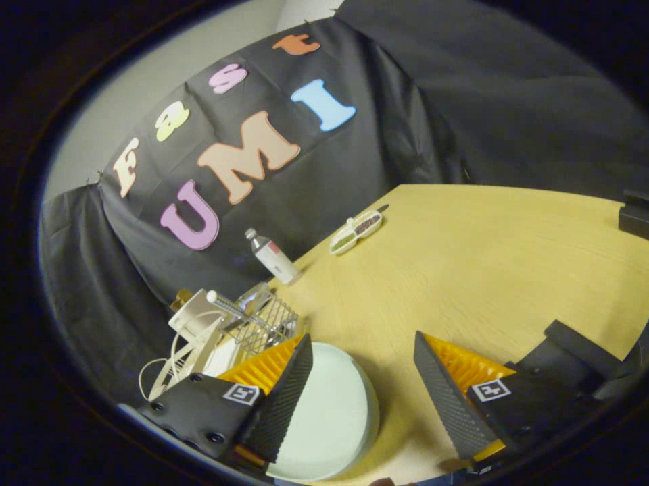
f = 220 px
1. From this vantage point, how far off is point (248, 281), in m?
1.034 m.
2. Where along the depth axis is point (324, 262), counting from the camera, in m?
0.555 m.
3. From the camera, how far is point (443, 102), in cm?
62.0 cm.
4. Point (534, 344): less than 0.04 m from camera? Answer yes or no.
No.
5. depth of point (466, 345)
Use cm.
12.2 cm.
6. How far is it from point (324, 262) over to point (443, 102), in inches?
33.2 in.
